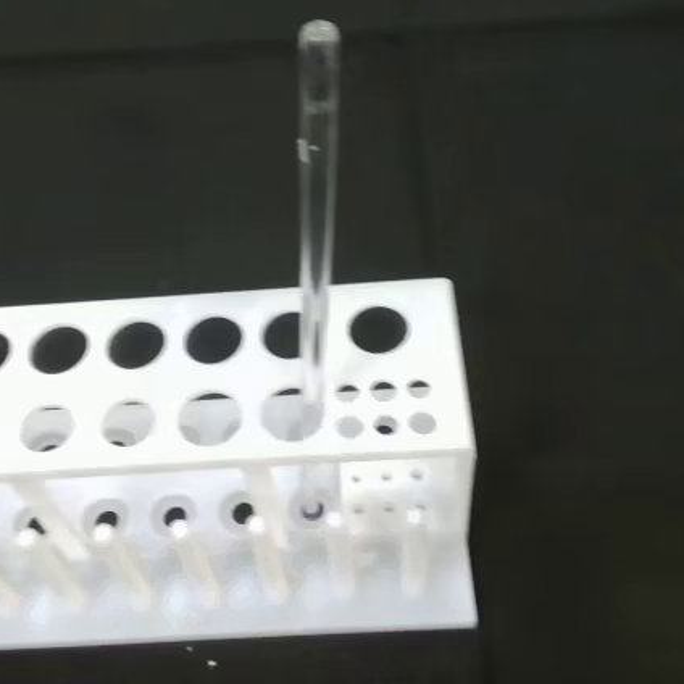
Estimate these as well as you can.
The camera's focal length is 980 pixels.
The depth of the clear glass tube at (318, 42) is 20.7 cm.
